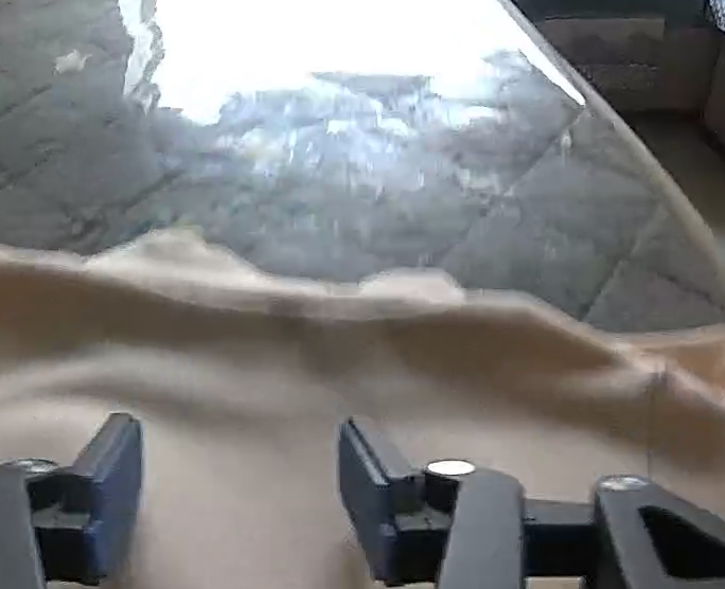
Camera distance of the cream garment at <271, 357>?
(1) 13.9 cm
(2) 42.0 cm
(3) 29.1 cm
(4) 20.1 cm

(4) 20.1 cm

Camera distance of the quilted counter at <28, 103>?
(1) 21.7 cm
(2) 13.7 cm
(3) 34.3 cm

(3) 34.3 cm

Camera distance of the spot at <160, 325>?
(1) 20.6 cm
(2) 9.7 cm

(1) 20.6 cm

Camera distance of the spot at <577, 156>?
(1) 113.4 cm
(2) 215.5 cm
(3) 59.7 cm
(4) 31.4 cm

(4) 31.4 cm

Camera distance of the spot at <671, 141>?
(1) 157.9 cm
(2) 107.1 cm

(1) 157.9 cm

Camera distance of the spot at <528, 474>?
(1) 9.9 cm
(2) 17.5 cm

(2) 17.5 cm

